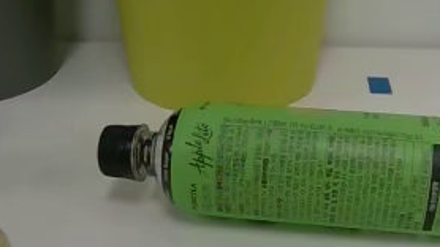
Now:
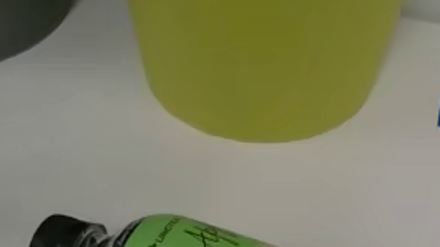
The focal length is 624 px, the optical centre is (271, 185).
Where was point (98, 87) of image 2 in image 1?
[100, 102]
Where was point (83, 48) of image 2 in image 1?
[78, 84]
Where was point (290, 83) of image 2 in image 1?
[260, 53]
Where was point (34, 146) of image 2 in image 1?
[60, 135]
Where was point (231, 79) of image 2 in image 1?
[216, 55]
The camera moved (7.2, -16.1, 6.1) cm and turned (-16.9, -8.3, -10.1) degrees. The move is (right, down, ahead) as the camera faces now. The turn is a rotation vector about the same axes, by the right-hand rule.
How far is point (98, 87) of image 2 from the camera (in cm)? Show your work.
Match in image 1: (100, 102)
Lens distortion: small
Without the rotation = (100, 102) rotated by (16.9, 8.3, 10.1) degrees = (218, -117)
Shift in y = -117 − 87 = -204 px
Pixels from centre = -117 − 185 = -302 px
Depth = (focal length × move down − pixels from centre × move ahead) ÷ shift = (624 × (-16.1) − (-302) × 6.1) ÷ (-204) = (-10046.4 − (-1842.2)) ÷ (-204) = -8204.2 ÷ (-204) = 40.2 cm
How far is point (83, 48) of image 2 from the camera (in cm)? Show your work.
Match in image 1: (78, 84)
Lens distortion: small
Without the rotation = (78, 84) rotated by (16.9, 8.3, 10.1) degrees = (198, -141)
Shift in y = -141 − 48 = -189 px
Pixels from centre = -141 − 185 = -326 px
Depth = (focal length × move down − pixels from centre × move ahead) ÷ shift = (624 × (-16.1) − (-326) × 6.1) ÷ (-189) = (-10046.4 − (-1988.6)) ÷ (-189) = -8057.8 ÷ (-189) = 42.6 cm
